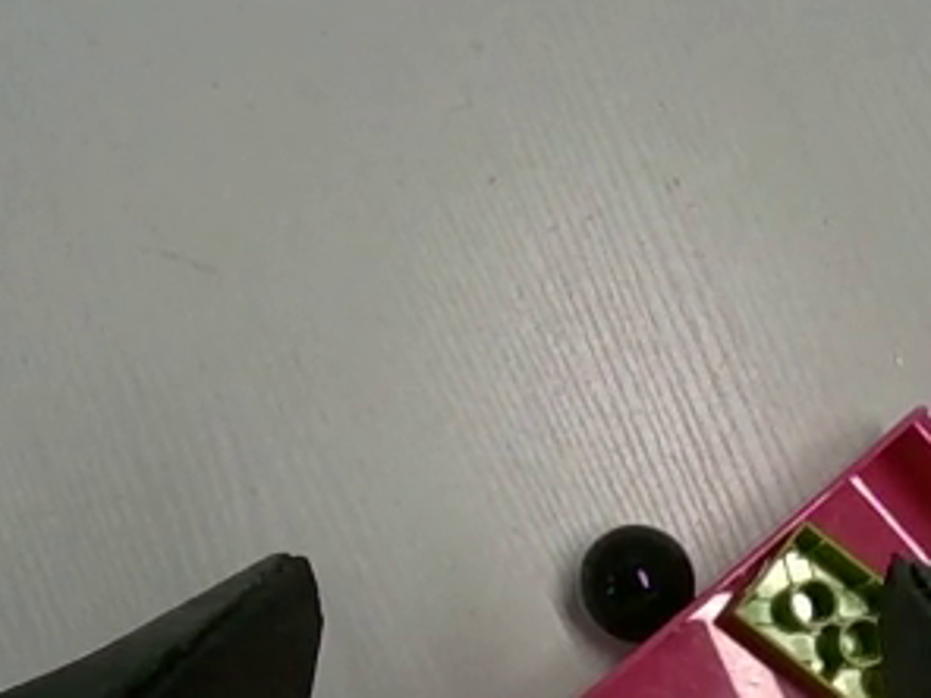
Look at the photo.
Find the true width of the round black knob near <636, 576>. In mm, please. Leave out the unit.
30

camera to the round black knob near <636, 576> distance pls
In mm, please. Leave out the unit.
314

